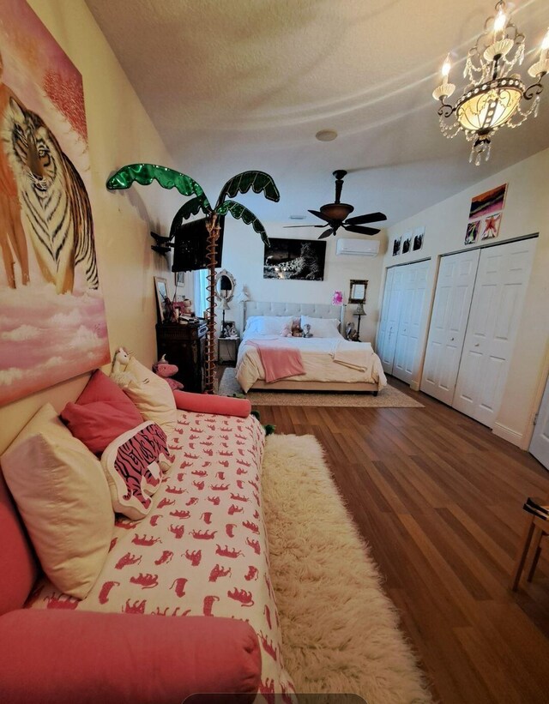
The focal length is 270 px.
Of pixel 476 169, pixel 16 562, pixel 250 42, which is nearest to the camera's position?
pixel 16 562

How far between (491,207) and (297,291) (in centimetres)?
318

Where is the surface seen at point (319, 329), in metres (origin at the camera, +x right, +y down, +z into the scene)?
(0.82, -0.41, 4.97)

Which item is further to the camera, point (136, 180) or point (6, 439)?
point (136, 180)

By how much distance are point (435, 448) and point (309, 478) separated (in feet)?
4.56

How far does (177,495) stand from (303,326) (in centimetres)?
406

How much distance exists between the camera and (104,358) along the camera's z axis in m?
1.52

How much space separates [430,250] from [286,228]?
8.41 ft

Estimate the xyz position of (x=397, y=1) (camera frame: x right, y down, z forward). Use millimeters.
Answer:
(587, -1674, 1298)

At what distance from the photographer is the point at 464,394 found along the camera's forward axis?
131 inches

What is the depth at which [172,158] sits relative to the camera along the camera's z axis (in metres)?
2.84

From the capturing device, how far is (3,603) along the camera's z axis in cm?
66

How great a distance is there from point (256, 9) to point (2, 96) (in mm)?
1268

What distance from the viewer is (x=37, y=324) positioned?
1030mm

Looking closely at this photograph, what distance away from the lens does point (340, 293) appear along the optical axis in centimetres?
550

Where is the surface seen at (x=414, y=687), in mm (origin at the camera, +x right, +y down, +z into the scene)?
(488, 1166, 946)

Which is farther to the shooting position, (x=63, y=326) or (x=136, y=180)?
(x=136, y=180)

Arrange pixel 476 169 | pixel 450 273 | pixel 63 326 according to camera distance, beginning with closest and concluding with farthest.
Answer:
pixel 63 326 → pixel 476 169 → pixel 450 273

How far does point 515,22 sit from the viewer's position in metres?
1.39

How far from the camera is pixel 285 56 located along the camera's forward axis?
160 centimetres

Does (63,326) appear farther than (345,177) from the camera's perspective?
No

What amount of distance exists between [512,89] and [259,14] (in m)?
1.29

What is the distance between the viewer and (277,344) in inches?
153
